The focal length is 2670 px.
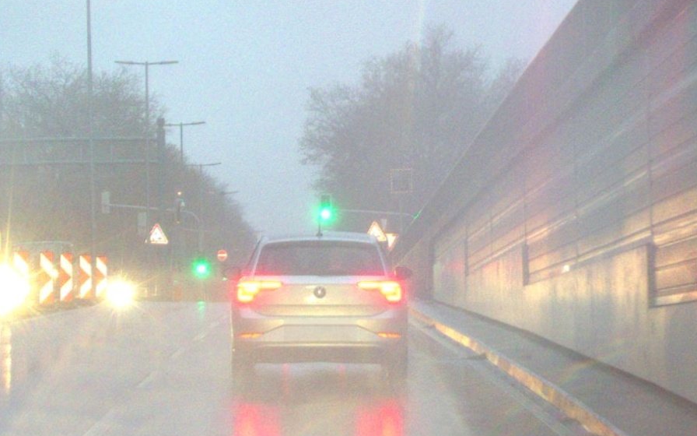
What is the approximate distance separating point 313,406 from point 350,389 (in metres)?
0.38

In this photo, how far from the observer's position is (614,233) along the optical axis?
994 inches

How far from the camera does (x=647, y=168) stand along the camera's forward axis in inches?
891

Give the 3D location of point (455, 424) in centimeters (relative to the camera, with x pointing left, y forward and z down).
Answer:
(-98, 2434, 188)

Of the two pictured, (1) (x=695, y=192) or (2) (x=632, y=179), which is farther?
(2) (x=632, y=179)

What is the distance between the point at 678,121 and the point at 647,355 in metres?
2.91

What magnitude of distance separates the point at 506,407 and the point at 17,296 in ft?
67.6

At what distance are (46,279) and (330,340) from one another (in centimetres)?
2463

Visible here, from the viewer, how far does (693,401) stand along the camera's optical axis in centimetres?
1986

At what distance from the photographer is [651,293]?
22157mm

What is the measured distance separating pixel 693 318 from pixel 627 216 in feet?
16.7

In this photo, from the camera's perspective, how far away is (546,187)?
33.5 meters

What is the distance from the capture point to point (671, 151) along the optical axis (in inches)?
829

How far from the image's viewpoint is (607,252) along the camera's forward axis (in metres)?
26.4

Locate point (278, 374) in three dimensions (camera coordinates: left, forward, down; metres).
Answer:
(0.65, 24.49, 1.43)

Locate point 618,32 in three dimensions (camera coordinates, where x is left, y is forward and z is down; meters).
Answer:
(-2.71, 26.84, -1.85)

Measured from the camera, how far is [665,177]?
71.6 ft

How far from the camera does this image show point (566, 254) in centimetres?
3105

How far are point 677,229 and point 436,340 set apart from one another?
4.34m

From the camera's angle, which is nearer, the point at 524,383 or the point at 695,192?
the point at 695,192
